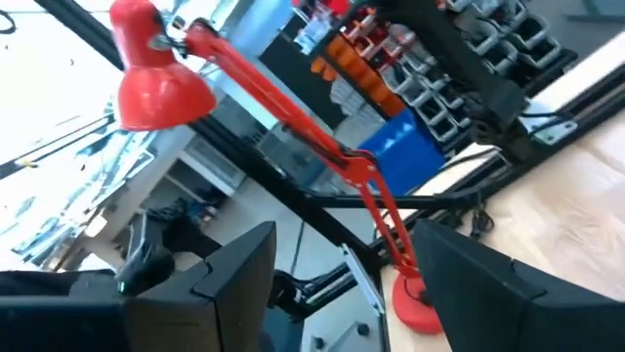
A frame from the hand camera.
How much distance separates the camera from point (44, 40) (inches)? Roughly 105.2 in.
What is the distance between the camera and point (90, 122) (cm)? The depth is 323.6 cm.
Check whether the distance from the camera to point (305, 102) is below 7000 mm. Yes
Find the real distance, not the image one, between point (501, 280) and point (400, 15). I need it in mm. Around 459 mm.
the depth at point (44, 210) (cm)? I'd say 456.8 cm.
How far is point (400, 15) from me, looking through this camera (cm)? Roughly 44.0 cm.
